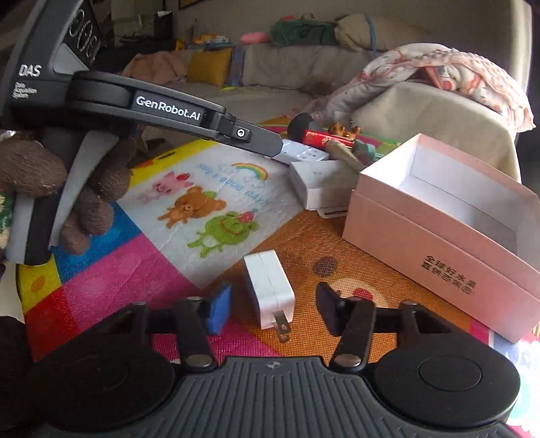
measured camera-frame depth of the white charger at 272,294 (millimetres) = 139
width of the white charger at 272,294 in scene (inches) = 0.9
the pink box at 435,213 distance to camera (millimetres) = 146
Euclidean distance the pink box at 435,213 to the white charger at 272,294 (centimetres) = 12.1
